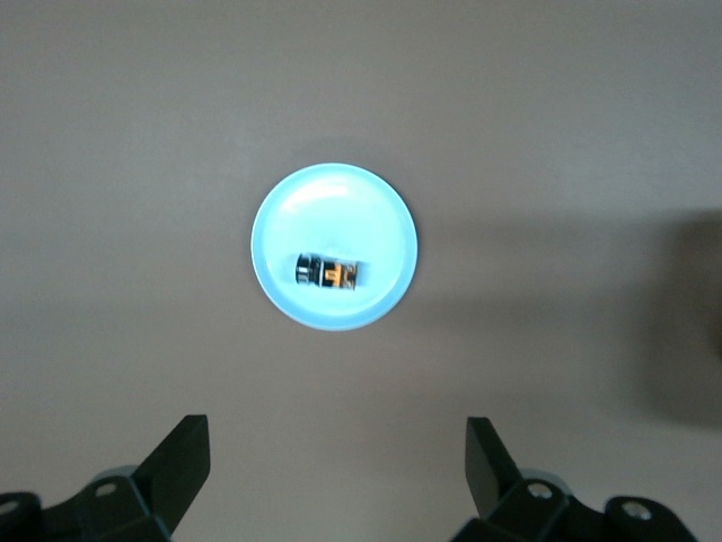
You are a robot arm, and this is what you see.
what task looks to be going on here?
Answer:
It looks like the gripper is lined up over a blue dish with a small dark cylindrical item on it, maybe for a pick or a place.
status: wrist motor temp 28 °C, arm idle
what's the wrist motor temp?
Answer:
The wrist motor is at 28 °C.
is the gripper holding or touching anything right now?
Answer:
No, the jaws are open and not touching anything.
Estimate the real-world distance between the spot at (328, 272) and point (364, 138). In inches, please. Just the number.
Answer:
6.0
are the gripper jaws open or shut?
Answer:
Wide open
